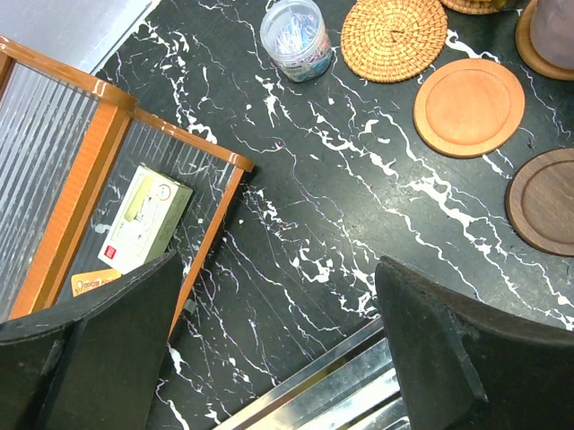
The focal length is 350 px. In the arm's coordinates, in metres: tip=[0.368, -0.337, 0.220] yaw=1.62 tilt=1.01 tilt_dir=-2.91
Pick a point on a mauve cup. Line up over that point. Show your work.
Mauve cup: at (552, 18)
Where the gripper would land: (338, 258)
Gap right in the picture: about 0.168 m
Gap up in the picture: about 0.177 m
Picture right, in the arm's axes = (cos(yaw), sin(yaw)) = (cos(1.62), sin(1.62)) = (-0.049, 0.999)
Picture up, in the arm's axes = (-sin(yaw), cos(yaw)) = (-0.999, -0.049)
Move = gap right * picture right + gap up * picture up = 0.168 * (-0.049, 0.999) + 0.177 * (-0.999, -0.049) = (-0.185, 0.159) m
Goal = tip + move = (0.368, -0.337) + (-0.185, 0.159) = (0.183, -0.178) m
Distance to move = sqrt((-0.185)^2 + 0.159^2) = 0.244 m
Lined up to begin with (within 0.02 m)? 0.244 >= 0.02, so no
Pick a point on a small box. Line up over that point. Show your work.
Small box: at (140, 233)
Where the gripper would land: (338, 258)
Gap right in the picture: about -0.198 m
Gap up in the picture: about 0.026 m
Picture right, in the arm's axes = (cos(yaw), sin(yaw)) = (cos(1.62), sin(1.62)) = (-0.049, 0.999)
Picture up, in the arm's axes = (-sin(yaw), cos(yaw)) = (-0.999, -0.049)
Move = gap right * picture right + gap up * picture up = -0.198 * (-0.049, 0.999) + 0.026 * (-0.999, -0.049) = (-0.016, -0.199) m
Goal = tip + move = (0.368, -0.337) + (-0.016, -0.199) = (0.352, -0.536) m
Distance to move = sqrt((-0.016)^2 + (-0.199)^2) = 0.200 m
Lined up to begin with (within 0.02 m)? 0.200 >= 0.02, so no
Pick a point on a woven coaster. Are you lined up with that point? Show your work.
Woven coaster: at (391, 38)
Where the gripper would land: (338, 258)
Gap right in the picture: about 0.057 m
Gap up in the picture: about 0.213 m
Picture right, in the arm's axes = (cos(yaw), sin(yaw)) = (cos(1.62), sin(1.62)) = (-0.049, 0.999)
Picture up, in the arm's axes = (-sin(yaw), cos(yaw)) = (-0.999, -0.049)
Move = gap right * picture right + gap up * picture up = 0.057 * (-0.049, 0.999) + 0.213 * (-0.999, -0.049) = (-0.216, 0.047) m
Goal = tip + move = (0.368, -0.337) + (-0.216, 0.047) = (0.152, -0.290) m
Distance to move = sqrt((-0.216)^2 + 0.047^2) = 0.221 m
Lined up (within 0.02 m)? 0.221 >= 0.02, so no
